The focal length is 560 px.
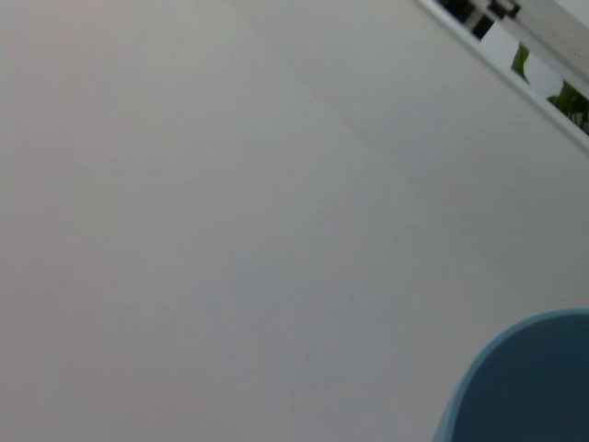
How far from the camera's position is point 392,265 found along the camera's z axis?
0.529 meters

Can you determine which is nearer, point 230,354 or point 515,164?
point 230,354

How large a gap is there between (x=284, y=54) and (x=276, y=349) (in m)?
0.339

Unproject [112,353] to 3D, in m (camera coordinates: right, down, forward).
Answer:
(-0.128, 0.094, 0.411)

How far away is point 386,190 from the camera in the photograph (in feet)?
1.882

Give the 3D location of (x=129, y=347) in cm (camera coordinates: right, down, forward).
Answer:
(-11.7, 9.2, 41.7)

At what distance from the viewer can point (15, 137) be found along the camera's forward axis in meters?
0.474

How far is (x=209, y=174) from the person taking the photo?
20.33 inches

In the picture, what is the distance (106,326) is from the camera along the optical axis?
1.375 ft

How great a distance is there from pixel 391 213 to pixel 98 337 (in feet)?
0.980

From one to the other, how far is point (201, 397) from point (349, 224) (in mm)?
215

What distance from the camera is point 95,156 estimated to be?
0.489m

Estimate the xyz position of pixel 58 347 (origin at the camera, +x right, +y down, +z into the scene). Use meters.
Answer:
(-0.164, 0.089, 0.403)

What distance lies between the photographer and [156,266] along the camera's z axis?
456 mm

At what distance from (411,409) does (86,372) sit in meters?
0.257

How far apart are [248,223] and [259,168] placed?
2.47 inches

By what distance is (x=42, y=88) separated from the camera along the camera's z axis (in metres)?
0.506

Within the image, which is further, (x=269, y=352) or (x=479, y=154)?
(x=479, y=154)

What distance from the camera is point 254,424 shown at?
0.416 meters

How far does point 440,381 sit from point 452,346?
0.036 meters

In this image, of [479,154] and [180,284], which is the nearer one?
[180,284]
